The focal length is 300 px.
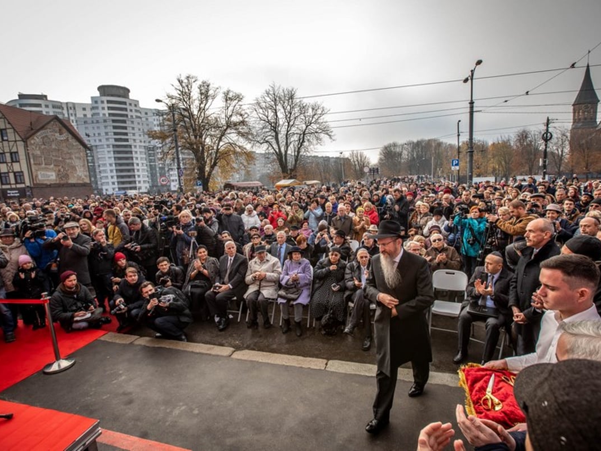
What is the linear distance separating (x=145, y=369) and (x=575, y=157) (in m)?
57.2

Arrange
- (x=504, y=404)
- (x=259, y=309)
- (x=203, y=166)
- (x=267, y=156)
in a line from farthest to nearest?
(x=267, y=156) → (x=203, y=166) → (x=259, y=309) → (x=504, y=404)

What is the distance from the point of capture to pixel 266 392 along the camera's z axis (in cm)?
409

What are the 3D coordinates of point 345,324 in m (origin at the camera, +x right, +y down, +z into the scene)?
(0.87, 1.92, 5.82)

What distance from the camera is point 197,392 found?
4.20m

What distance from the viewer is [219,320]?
6200 mm

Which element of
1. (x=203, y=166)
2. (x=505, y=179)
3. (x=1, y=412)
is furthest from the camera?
(x=505, y=179)

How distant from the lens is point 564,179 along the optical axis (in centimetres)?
2170

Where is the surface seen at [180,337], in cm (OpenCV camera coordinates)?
(-228, 213, 580)

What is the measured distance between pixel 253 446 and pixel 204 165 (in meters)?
33.3

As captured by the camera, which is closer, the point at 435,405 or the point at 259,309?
the point at 435,405

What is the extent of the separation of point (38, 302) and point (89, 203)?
53.7 ft

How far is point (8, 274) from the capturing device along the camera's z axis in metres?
6.51

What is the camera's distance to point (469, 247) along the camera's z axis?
22.6 feet

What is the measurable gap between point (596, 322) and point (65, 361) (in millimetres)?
6789

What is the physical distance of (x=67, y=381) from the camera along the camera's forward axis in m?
4.75

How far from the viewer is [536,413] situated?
80cm

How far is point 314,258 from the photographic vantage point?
7657mm

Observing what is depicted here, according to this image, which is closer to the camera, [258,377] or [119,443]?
[119,443]

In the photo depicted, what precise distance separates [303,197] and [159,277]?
10060 millimetres

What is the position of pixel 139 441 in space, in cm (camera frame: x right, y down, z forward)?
(-181, 243, 344)

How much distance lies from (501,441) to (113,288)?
754cm

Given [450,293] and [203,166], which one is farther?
[203,166]
